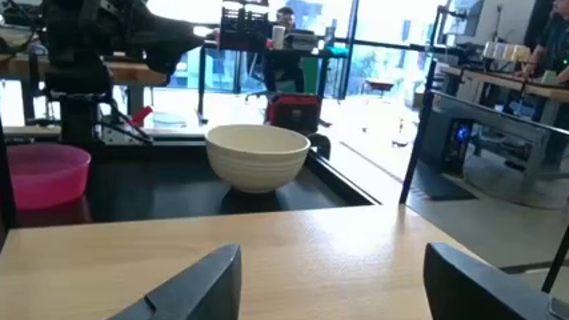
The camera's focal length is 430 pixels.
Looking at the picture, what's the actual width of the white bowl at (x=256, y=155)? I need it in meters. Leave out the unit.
0.135
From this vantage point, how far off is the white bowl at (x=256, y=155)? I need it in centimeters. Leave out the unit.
57.2
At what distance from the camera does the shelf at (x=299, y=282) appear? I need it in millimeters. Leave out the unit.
330
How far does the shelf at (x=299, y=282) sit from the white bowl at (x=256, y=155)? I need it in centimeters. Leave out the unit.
27.4
